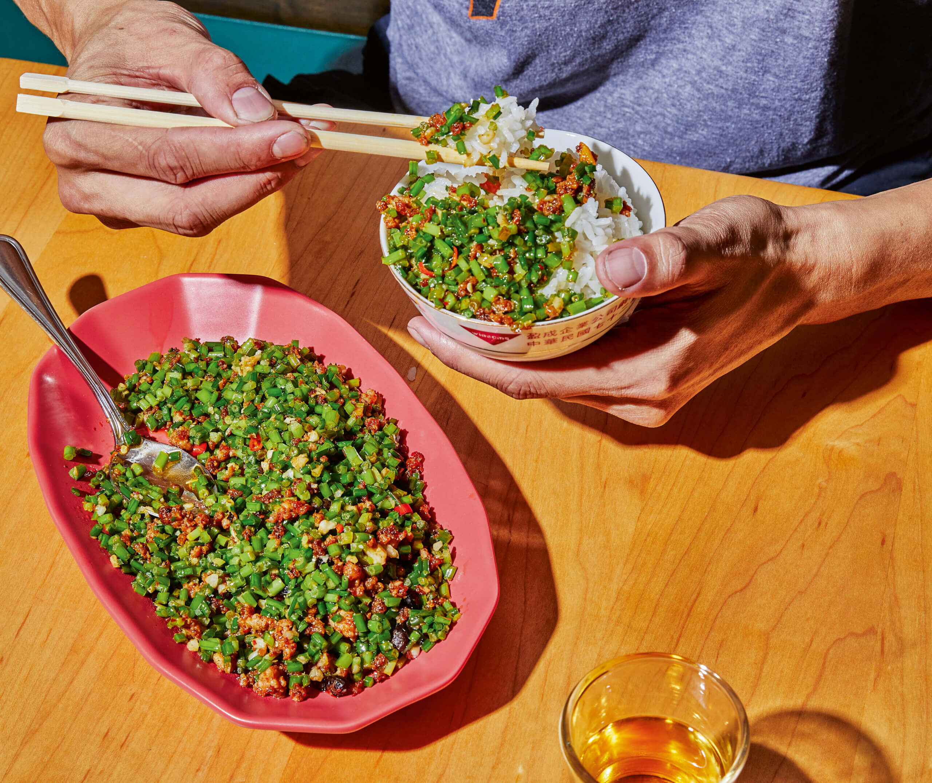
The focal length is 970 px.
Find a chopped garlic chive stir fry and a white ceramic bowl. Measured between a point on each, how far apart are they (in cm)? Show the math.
Chopped garlic chive stir fry: at (277, 519), depth: about 40.4 cm
White ceramic bowl: at (560, 326), depth: about 36.5 cm
Difference across the image: about 13.9 cm
Depth difference = 40.4 - 36.5 = 3.9 cm
Straight-line distance = sqrt(difference across the image^2 + depth difference^2) = sqrt(13.9^2 + 3.9^2) = 14.4 cm
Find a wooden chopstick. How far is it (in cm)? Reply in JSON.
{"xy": [195, 120], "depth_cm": 40.9}
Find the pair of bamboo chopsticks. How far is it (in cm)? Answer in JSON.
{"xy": [213, 122], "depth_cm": 40.8}
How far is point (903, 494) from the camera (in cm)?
43.4
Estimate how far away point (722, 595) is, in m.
0.413
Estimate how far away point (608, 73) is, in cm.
54.8
